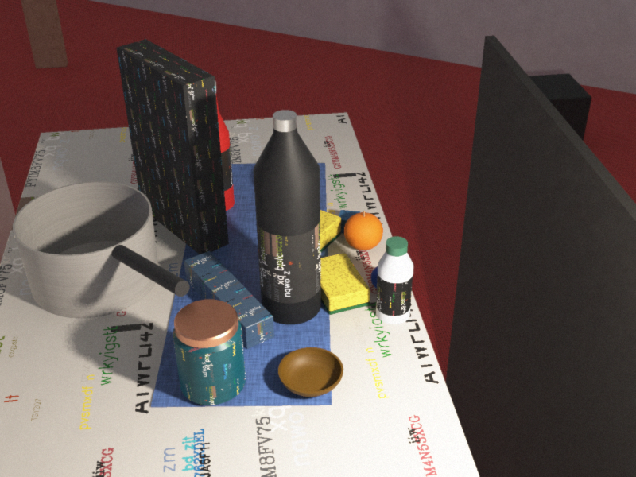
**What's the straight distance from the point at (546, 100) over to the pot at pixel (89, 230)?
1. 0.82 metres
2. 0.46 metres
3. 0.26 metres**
1

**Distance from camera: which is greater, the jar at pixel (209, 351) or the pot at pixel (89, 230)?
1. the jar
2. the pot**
2

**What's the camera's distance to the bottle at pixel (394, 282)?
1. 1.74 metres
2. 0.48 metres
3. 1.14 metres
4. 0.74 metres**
3

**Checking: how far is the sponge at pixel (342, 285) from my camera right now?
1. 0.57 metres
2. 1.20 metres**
2

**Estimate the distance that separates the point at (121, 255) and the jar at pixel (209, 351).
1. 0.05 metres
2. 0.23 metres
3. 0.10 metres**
2

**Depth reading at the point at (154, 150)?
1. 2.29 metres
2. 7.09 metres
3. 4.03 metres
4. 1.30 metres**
4

